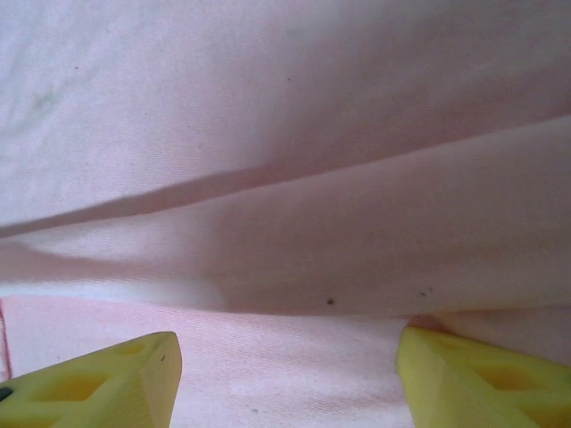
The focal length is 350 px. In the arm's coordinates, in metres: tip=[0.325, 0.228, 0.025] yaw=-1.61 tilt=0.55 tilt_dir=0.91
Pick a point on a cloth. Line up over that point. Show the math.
Cloth: at (248, 169)
Going straight down, the gripper lands at: (310, 327)
Error right in the image ≈ -0.020 m
Error up in the image ≈ 0.047 m
Image right, in the arm's axes = (cos(yaw), sin(yaw)) = (cos(-1.61), sin(-1.61)) = (-0.039, -0.999)
Image up, in the arm's axes = (-sin(yaw), cos(yaw)) = (0.999, -0.039)
Move = error right × image right + error up × image up = -0.020 × (-0.039, -0.999) + 0.047 × (0.999, -0.039) = (0.048, 0.018) m
New position = tip + move = (0.325, 0.228) + (0.048, 0.018) = (0.373, 0.246) m
Length of the move = √(0.048² + 0.018²) = 0.051 m
Lined up to begin with (within 0.02 m)? 0.051 ≥ 0.02, so no
